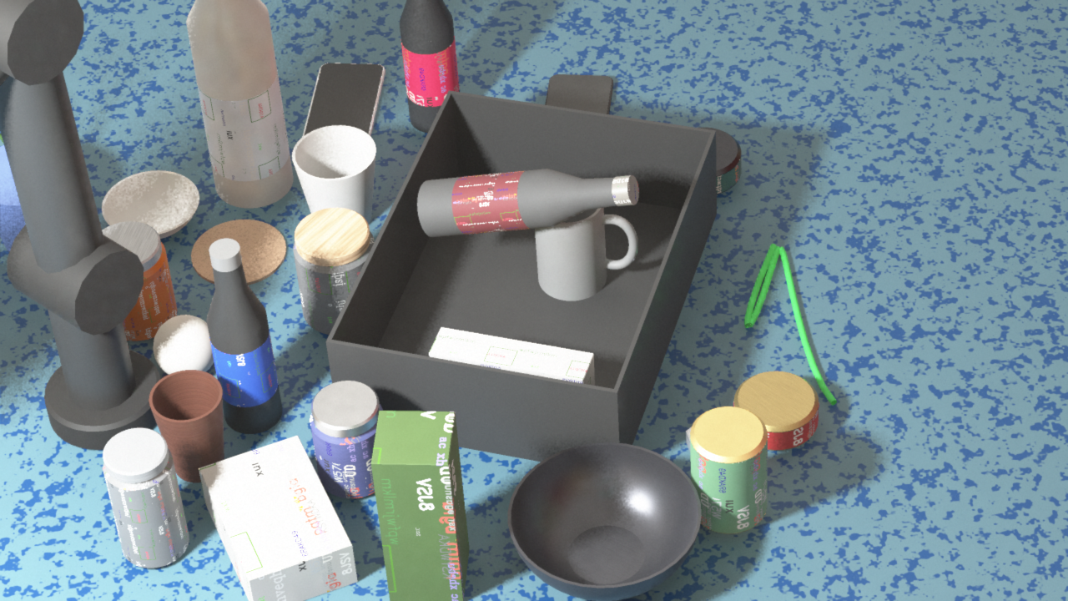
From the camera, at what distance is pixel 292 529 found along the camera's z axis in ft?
8.701

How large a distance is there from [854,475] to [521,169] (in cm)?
56.0

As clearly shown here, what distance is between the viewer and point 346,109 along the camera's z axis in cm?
317.5

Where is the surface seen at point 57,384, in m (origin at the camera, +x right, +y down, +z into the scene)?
(-0.490, 0.086, 2.840)

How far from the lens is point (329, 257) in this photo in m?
2.839

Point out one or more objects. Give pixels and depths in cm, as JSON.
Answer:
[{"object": "box", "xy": [278, 523], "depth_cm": 265.8}]

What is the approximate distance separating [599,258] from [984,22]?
0.631 metres

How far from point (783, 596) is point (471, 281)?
543 mm

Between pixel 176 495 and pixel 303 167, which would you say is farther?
pixel 303 167

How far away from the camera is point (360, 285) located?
2.809 meters

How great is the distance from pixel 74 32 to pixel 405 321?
1.892ft

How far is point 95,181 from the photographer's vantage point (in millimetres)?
3120

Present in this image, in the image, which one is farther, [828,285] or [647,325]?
[828,285]

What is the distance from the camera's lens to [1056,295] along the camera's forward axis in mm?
2907

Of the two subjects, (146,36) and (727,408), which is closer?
(727,408)

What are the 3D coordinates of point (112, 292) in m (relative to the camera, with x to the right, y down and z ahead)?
(-0.413, -0.008, 2.701)

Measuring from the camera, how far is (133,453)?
2621 mm

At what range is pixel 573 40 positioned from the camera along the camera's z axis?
128.26 inches
